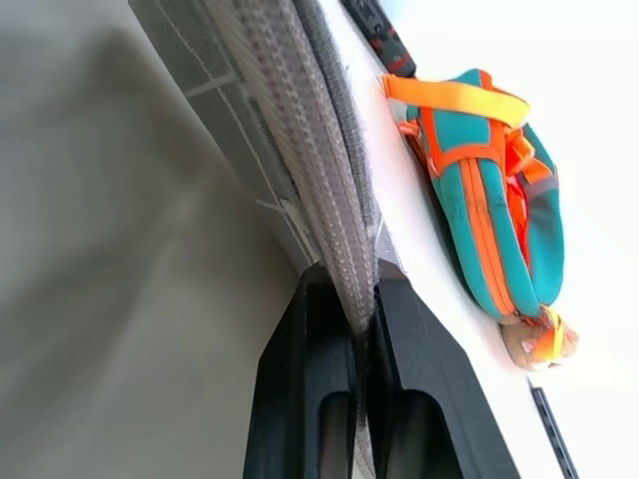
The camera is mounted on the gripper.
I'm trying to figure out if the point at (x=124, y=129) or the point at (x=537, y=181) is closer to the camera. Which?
the point at (x=124, y=129)

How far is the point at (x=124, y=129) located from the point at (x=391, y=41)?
361 millimeters

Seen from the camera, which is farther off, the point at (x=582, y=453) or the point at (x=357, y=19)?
the point at (x=582, y=453)

